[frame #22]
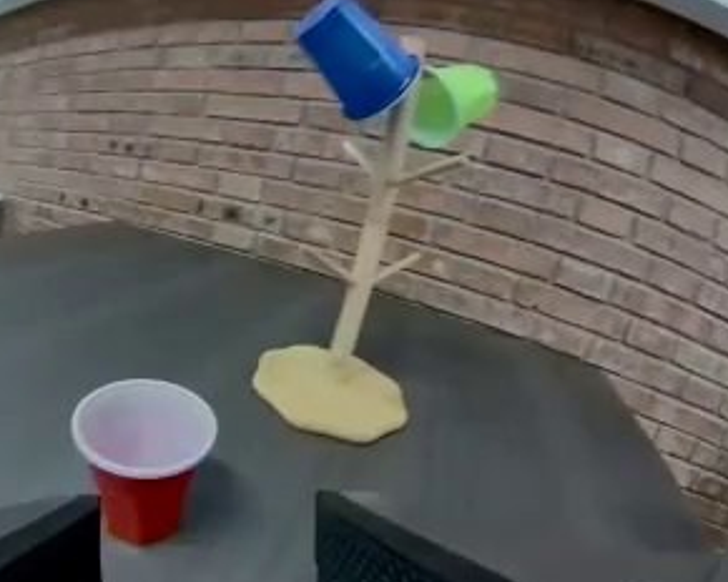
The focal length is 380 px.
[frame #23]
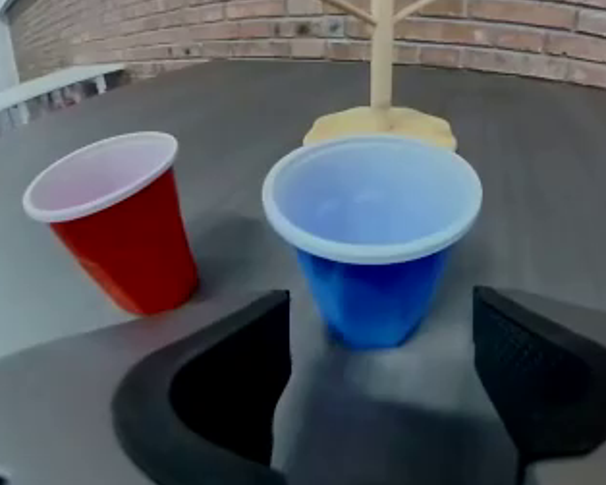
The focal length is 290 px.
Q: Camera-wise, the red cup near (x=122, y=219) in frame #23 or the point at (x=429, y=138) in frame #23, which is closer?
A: Closer: the red cup near (x=122, y=219) in frame #23
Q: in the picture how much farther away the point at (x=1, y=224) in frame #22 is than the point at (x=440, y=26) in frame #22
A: It's 11.2 in farther away.
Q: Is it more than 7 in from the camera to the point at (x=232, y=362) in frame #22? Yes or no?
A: yes
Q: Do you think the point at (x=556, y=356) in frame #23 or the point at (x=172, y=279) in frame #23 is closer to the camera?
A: The nearer one is the point at (x=556, y=356) in frame #23.
